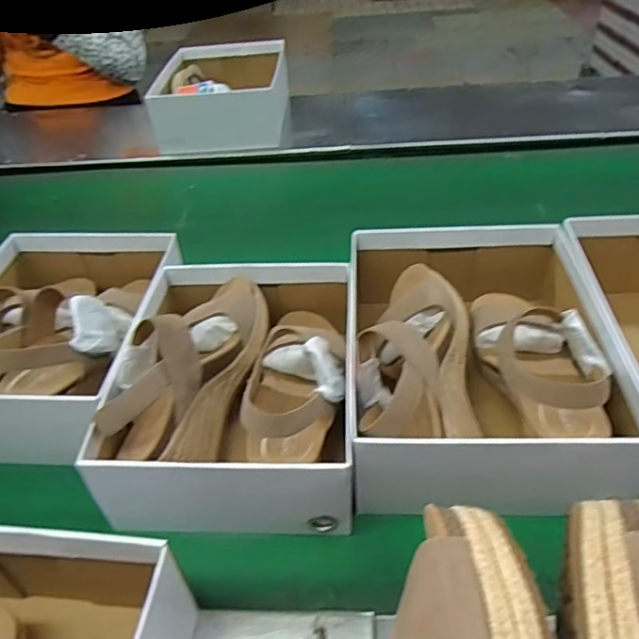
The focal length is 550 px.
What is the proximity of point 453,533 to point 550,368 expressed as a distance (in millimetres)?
331

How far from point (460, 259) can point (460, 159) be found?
1.253 ft

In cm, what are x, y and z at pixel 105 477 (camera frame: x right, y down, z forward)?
(-17.0, 12.5, 43.9)

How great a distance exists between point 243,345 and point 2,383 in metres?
0.228

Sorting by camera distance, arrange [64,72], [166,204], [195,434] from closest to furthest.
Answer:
1. [195,434]
2. [166,204]
3. [64,72]

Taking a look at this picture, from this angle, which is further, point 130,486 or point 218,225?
point 218,225

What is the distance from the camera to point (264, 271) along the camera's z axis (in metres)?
0.623

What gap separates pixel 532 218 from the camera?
851 millimetres

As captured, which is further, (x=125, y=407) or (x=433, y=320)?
(x=433, y=320)

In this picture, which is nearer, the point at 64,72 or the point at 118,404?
the point at 118,404

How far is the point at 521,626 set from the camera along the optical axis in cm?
22.4

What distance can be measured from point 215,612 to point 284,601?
0.180ft

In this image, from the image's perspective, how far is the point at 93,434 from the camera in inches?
17.75

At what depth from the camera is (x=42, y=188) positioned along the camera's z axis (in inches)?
41.04

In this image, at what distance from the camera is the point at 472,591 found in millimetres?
235

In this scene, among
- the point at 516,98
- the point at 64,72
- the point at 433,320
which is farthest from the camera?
the point at 64,72

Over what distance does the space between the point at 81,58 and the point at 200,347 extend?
1.087 metres

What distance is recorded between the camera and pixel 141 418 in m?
0.514

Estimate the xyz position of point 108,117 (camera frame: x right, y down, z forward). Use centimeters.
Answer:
(-54.0, -51.9, 142.3)

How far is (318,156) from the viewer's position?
3.463 ft

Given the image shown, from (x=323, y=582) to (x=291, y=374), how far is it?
0.662ft

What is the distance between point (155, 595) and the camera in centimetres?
34.1

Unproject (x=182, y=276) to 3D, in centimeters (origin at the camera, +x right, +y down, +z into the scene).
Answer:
(-15.7, -4.9, 63.7)
